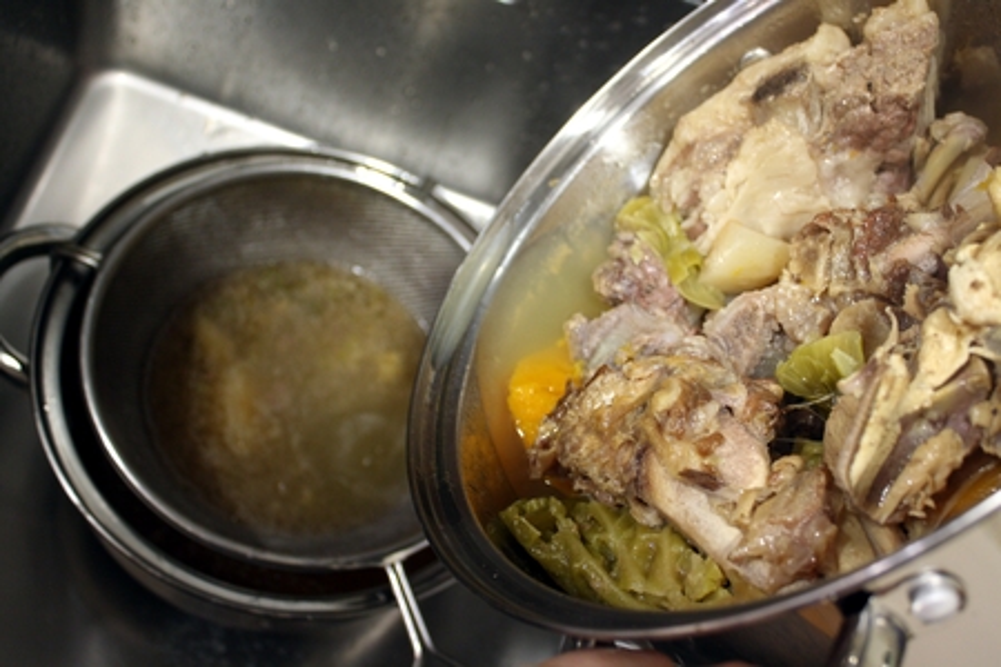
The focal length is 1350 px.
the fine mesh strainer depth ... 27.4 inches.
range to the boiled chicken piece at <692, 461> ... 18.6 inches.
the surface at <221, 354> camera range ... 26.6 inches.
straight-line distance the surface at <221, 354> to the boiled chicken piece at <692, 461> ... 11.5 inches.
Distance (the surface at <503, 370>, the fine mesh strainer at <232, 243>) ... 8.6 inches.
